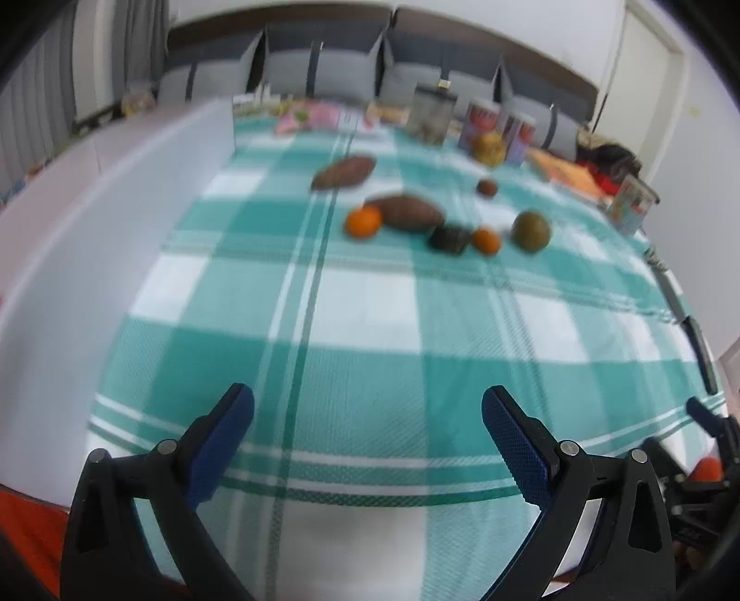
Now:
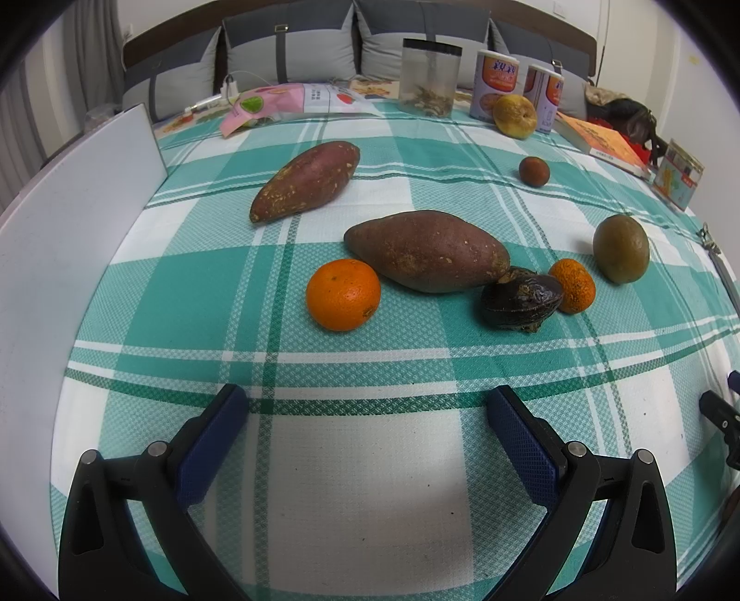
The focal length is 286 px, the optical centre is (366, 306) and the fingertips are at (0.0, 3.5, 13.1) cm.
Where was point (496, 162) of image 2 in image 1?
[464, 180]
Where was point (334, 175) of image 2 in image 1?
[362, 173]
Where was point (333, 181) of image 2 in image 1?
[361, 175]
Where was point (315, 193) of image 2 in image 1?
[350, 179]
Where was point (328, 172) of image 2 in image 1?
[359, 171]
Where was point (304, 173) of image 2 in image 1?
[346, 170]
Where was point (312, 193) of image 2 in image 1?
[349, 179]
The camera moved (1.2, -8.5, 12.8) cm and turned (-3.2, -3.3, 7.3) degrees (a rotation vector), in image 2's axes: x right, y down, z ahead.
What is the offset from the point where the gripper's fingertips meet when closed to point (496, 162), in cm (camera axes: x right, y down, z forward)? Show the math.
In image 1: (464, 180)
Lens distortion: too large to triangulate
Depth ≈ 24.7 cm
Right of the camera ≈ 13.5 cm
Down from the camera ≈ -14.9 cm
From the fingertips = (right, down, depth) − fingertips = (13.5, -14.9, 24.7) − (0.0, 3.5, 13.1) = (13.5, -18.4, 11.6) cm
If I closed now, would that point be between the fingertips? no
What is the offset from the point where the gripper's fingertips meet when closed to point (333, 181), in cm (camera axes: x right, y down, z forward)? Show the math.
In image 1: (361, 175)
Lens distortion: small
Corrected for the turn = (361, 175) rotated by (3.2, 3.3, -7.3) degrees = (359, 156)
Parallax in x = 359 − 333 = 26 px
Pixels from centre = 359 − 366 = -7 px
Depth = (focal length × move right − pixels from centre × move ahead) ÷ parallax = (286 × 1.2 − (-7) × 12.8) ÷ 26 = (343.2 − (-89.6)) ÷ 26 = 432.8 ÷ 26 = 16.6 cm
Right of the camera ≈ -2.1 cm
Down from the camera ≈ -7.8 cm
From the fingertips = (right, down, depth) − fingertips = (-2.1, -7.8, 16.6) − (0.0, 3.5, 13.1) = (-2.1, -11.3, 3.5) cm
If I closed now, would that point be between the fingertips? no
